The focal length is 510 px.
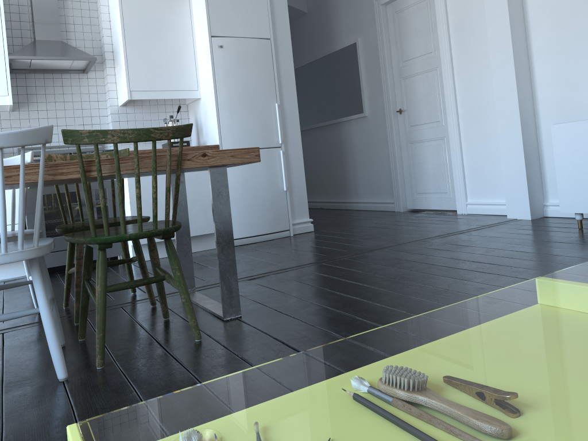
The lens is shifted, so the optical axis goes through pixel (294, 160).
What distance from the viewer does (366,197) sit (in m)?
6.28

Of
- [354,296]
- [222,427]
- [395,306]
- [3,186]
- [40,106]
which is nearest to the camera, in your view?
[3,186]

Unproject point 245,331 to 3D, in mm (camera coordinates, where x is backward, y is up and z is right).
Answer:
(-1977, -670, -190)

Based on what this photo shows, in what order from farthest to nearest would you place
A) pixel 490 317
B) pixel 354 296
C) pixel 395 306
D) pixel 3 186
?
pixel 490 317
pixel 354 296
pixel 395 306
pixel 3 186

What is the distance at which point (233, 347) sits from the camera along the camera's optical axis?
181 cm

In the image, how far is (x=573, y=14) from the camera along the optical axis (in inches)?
152

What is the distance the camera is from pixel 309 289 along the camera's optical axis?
254 centimetres

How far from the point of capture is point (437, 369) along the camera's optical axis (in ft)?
27.3

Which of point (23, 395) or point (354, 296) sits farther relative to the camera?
point (354, 296)

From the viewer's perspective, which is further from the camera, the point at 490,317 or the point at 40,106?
the point at 490,317

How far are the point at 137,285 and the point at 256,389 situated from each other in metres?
6.45

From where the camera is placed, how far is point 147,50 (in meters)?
4.38

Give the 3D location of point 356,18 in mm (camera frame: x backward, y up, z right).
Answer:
(-6150, 1729, 765)

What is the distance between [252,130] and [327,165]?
2.68 m

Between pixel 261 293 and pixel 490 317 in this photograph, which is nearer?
pixel 261 293

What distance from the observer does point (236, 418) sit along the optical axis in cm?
849

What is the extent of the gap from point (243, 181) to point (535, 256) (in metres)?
2.41

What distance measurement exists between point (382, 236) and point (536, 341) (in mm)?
5163

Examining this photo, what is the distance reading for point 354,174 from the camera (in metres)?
6.45

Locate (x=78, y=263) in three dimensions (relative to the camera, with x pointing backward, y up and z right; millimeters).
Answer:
(-2373, -484, -1012)

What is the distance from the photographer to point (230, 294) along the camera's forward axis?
2164 mm

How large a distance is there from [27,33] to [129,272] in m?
2.72

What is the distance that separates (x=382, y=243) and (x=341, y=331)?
6.14 feet
